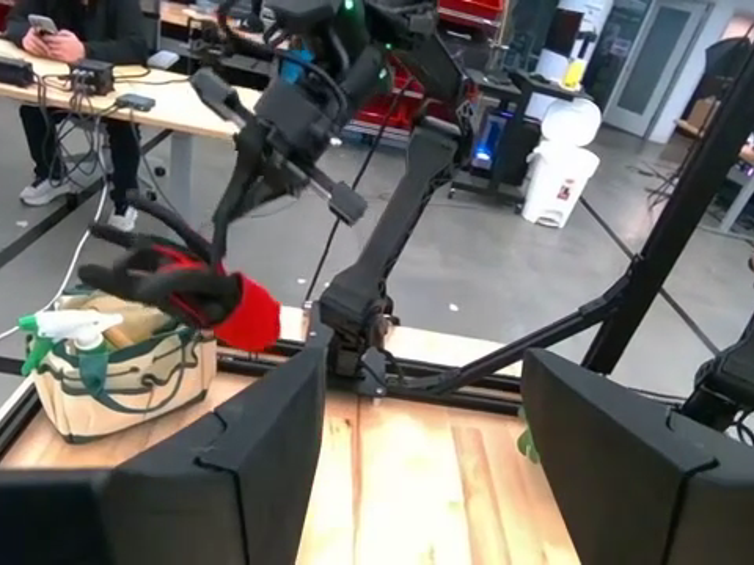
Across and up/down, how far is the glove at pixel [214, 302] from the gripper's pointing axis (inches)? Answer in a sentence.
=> The gripper should go 6.2 in to the left and 4.3 in down.
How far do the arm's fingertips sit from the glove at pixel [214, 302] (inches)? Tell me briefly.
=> 14.6 in away.
